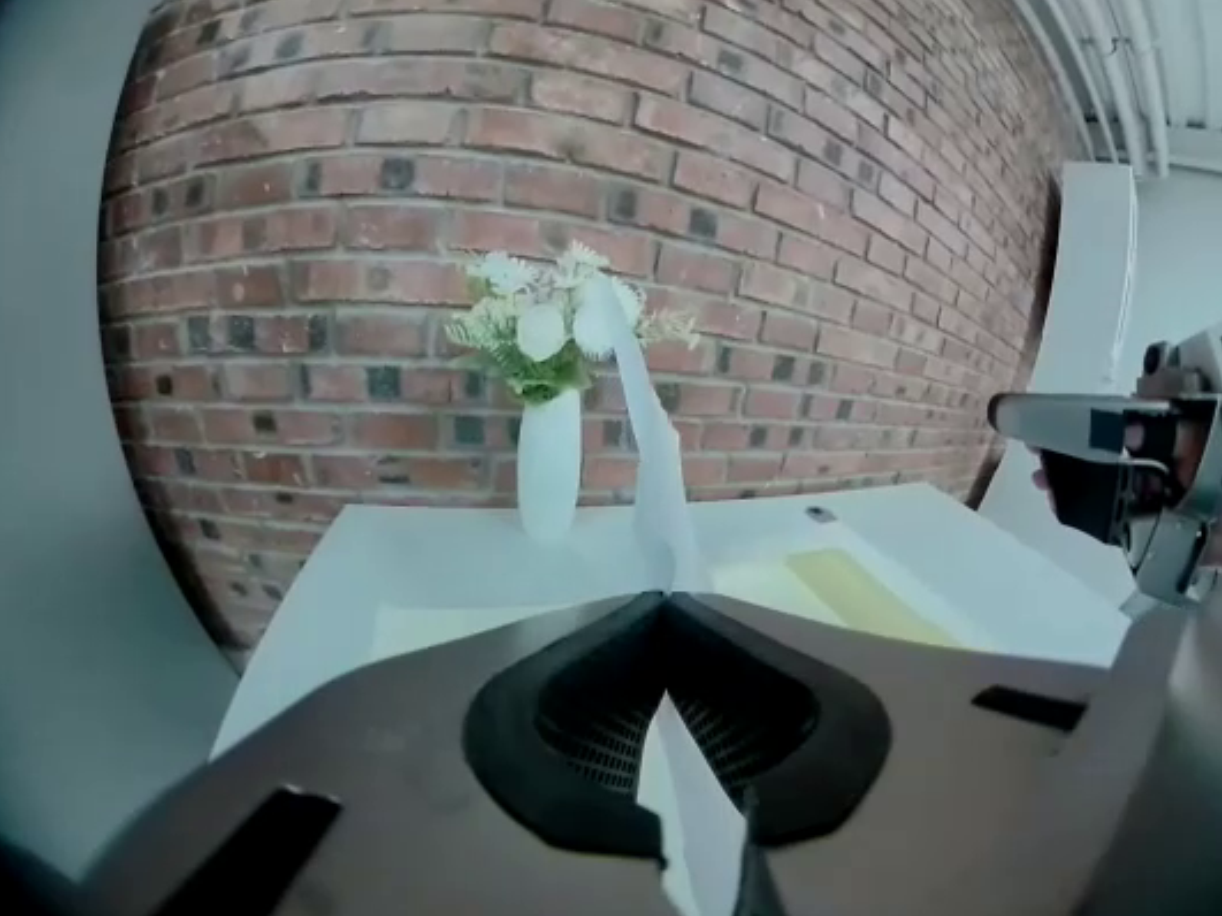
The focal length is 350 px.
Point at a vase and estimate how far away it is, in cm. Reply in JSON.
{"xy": [551, 466], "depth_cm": 36.9}
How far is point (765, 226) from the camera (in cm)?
42.7
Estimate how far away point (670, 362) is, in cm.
45.6
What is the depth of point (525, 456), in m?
0.359
